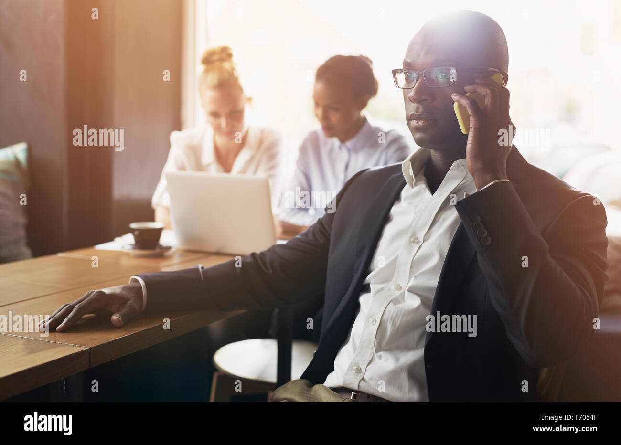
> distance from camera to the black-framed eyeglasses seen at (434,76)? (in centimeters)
156.5
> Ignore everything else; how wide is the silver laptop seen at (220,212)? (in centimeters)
26.5
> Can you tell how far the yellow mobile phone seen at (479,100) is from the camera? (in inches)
59.0
